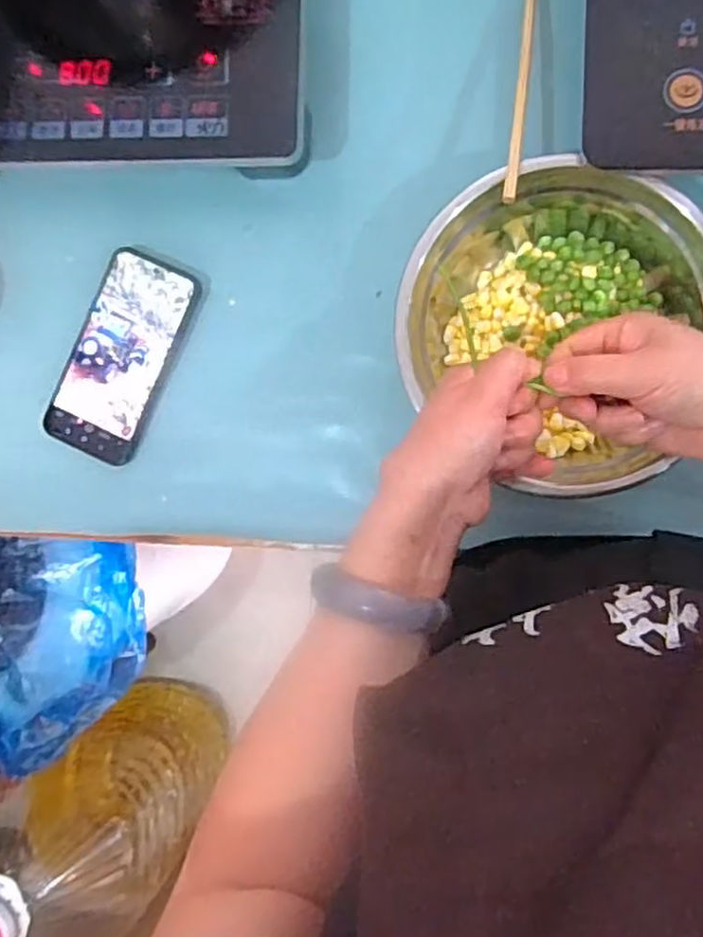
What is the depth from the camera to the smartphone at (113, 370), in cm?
54.5
